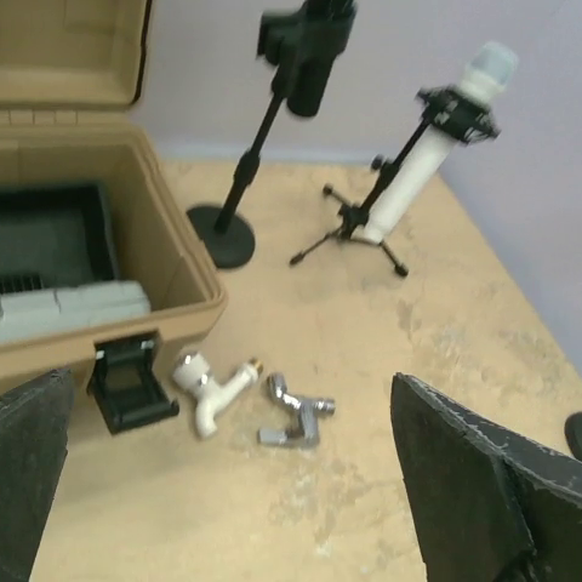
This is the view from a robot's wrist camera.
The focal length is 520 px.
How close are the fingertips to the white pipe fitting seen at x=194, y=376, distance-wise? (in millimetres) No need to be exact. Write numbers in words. Four hundred seven millimetres
